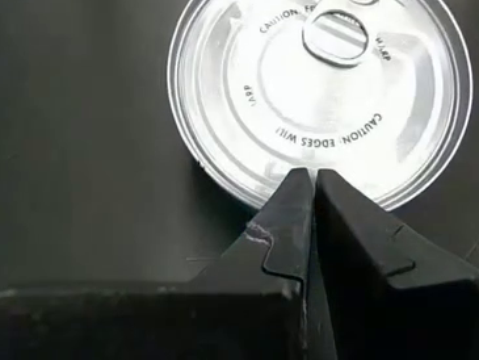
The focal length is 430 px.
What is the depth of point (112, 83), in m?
0.143
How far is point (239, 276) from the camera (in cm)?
5.9
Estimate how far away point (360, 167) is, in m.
0.107
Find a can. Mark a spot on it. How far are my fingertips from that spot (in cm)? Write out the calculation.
Where the fingertips would meet: pixel (319, 196), depth ≈ 10.9 cm
Can: pixel (320, 82), depth ≈ 11.3 cm
Ahead = object depth - fingertip depth = 11.3 - 10.9 = 0.4 cm
Right of the fingertips ≈ 0.1 cm
Down from the fingertips ≈ -2.9 cm
Distance = √(ahead² + right² + down²) = √(0.4² + 0.1² + (-2.9)²) = 2.9 cm
